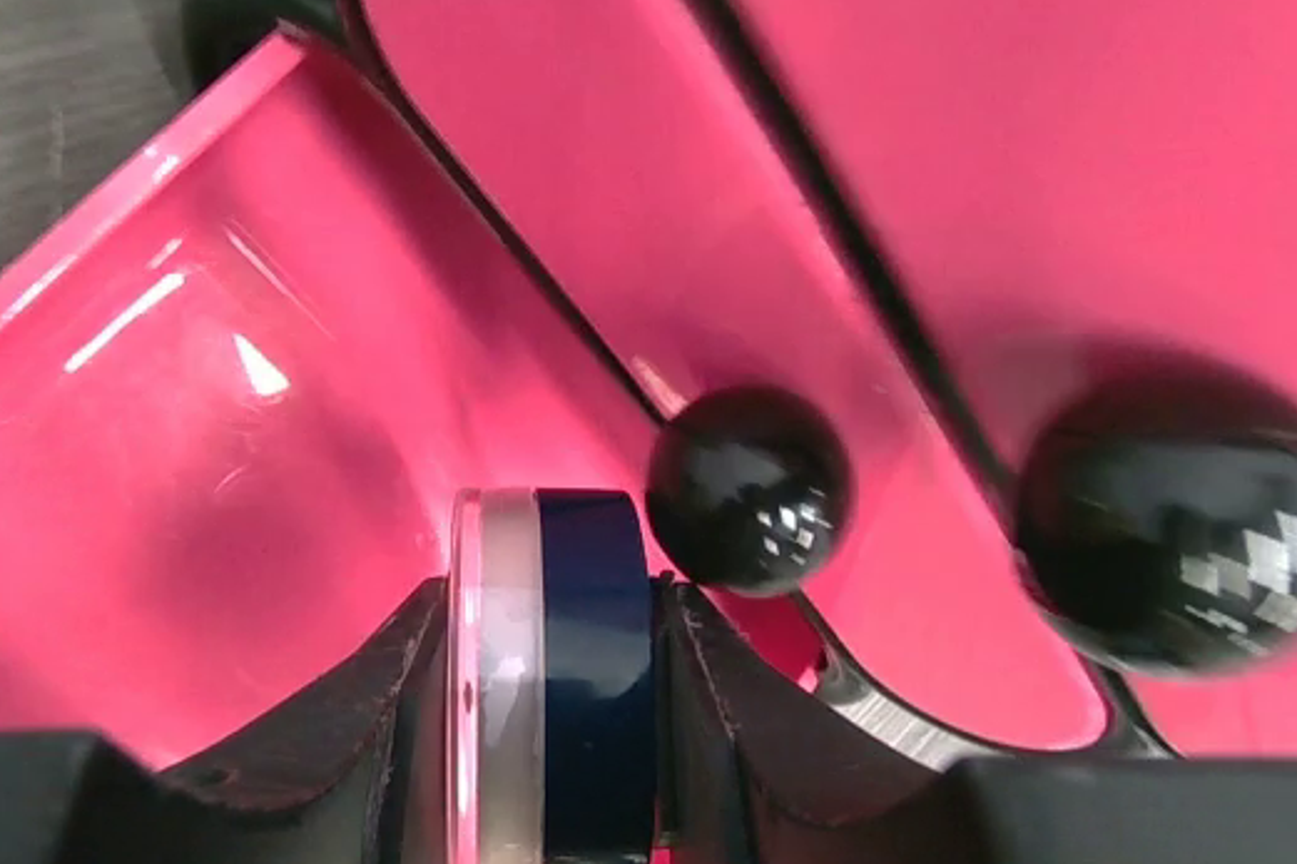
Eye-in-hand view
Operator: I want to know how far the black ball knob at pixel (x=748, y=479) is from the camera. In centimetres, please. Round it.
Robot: Around 13 centimetres.
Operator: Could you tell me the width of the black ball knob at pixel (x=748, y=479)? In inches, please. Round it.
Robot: Just about 1 inch.
